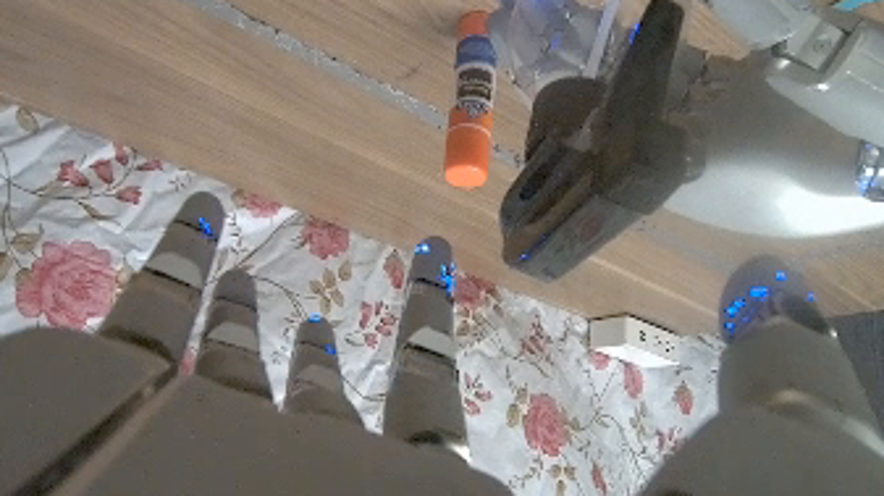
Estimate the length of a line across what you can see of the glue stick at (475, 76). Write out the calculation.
Real size ≈ 10.7 cm
Edges: (465, 188), (481, 12)
Apparent size = √((481 - 465)² + (188 - 12)²) = 177 px
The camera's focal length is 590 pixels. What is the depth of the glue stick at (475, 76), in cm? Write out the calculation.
Distance = focal length · real size / apparent size = 590 · 10.7 / 177 = 35.7 cm
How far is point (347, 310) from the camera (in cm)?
69.1
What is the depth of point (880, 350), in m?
1.74
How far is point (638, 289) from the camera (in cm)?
79.9
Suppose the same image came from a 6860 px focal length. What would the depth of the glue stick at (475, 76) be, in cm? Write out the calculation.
Distance = focal length · real size / apparent size = 6860 · 10.7 / 177 = 414.7 cm
